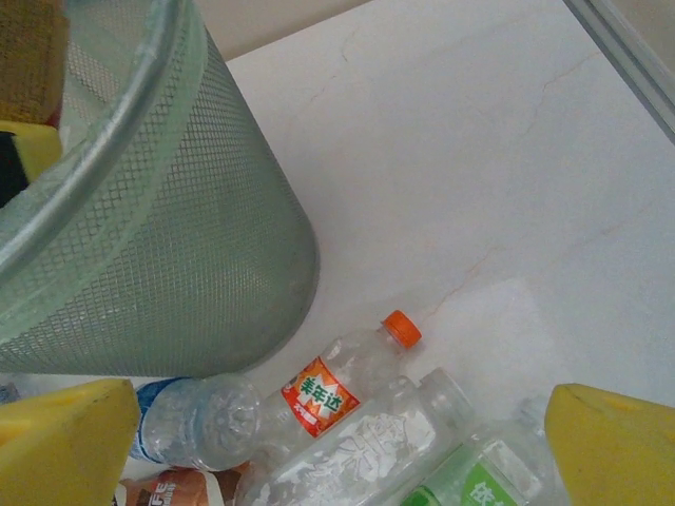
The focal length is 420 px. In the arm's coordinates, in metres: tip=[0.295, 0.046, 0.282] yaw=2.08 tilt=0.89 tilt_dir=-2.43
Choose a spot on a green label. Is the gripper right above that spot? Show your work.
Green label: pixel (481, 490)
Spot straight below the gripper: (410, 418)
Offset right in the picture ≈ 0.039 m
Offset up in the picture ≈ -0.043 m
Picture right, in the arm's axes = (cos(yaw), sin(yaw)) = (cos(2.08), sin(2.08)) = (-0.487, 0.873)
Picture up, in the arm's axes = (-sin(yaw), cos(yaw)) = (-0.873, -0.487)
Move = offset right × picture right + offset up × picture up = 0.039 × (-0.487, 0.873) + (-0.043) × (-0.873, -0.487) = (0.019, 0.055) m
Goal = tip + move = (0.295, 0.046) + (0.019, 0.055) = (0.314, 0.101) m
Length of the move = √(0.019² + 0.055²) = 0.058 m
Lined up (within 0.02 m)? 0.058 ≥ 0.02, so no
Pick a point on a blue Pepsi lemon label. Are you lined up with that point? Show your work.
Blue Pepsi lemon label: pixel (149, 392)
Spot straight below the gripper: (410, 418)
Offset right in the picture ≈ -0.209 m
Offset up in the picture ≈ 0.018 m
Picture right, in the arm's axes = (cos(yaw), sin(yaw)) = (cos(2.08), sin(2.08)) = (-0.487, 0.873)
Picture up, in the arm's axes = (-sin(yaw), cos(yaw)) = (-0.873, -0.487)
Move = offset right × picture right + offset up × picture up = -0.209 × (-0.487, 0.873) + 0.018 × (-0.873, -0.487) = (0.086, -0.191) m
Goal = tip + move = (0.295, 0.046) + (0.086, -0.191) = (0.381, -0.145) m
Length of the move = √(0.086² + (-0.191)²) = 0.209 m
Lined up (within 0.02 m)? 0.209 ≥ 0.02, so no
